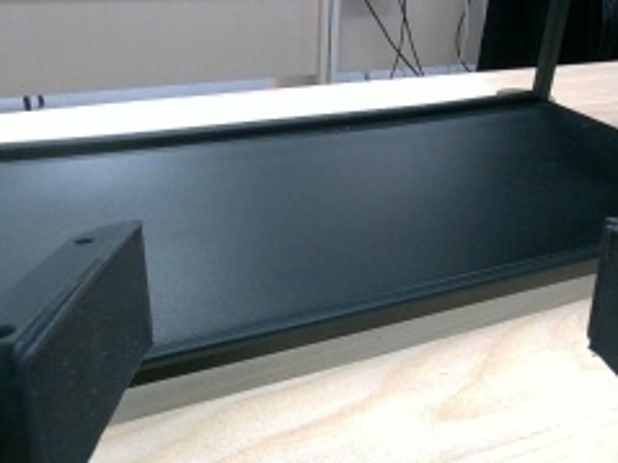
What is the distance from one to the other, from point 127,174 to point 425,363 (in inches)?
6.82

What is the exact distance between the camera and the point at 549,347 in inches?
8.15

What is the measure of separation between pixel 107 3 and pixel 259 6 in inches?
14.27

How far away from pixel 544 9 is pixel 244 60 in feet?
2.453

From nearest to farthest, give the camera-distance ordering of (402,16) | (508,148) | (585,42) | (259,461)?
(259,461)
(508,148)
(585,42)
(402,16)

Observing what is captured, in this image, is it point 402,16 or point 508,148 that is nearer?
point 508,148

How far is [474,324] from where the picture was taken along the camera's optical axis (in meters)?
0.217

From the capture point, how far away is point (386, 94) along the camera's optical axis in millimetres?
437

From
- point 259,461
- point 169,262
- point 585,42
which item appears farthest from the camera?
point 585,42

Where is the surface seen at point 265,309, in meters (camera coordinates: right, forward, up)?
(-0.016, 0.204, -0.028)

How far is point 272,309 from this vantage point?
0.670ft

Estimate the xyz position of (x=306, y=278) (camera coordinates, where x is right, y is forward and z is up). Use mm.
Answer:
(-1, 220, -18)

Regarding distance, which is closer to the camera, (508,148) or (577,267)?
(577,267)

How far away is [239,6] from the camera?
137.4 centimetres

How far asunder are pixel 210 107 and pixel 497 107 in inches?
7.77

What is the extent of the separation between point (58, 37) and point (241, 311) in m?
1.313

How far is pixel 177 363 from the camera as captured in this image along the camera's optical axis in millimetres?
187

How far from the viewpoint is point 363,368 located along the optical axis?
7.70 inches

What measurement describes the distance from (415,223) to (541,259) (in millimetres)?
56

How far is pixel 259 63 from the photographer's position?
147.3 cm

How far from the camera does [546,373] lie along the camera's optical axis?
196 mm

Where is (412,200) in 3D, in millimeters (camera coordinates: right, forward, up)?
(50, 270, 15)

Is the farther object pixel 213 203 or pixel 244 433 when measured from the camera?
pixel 213 203
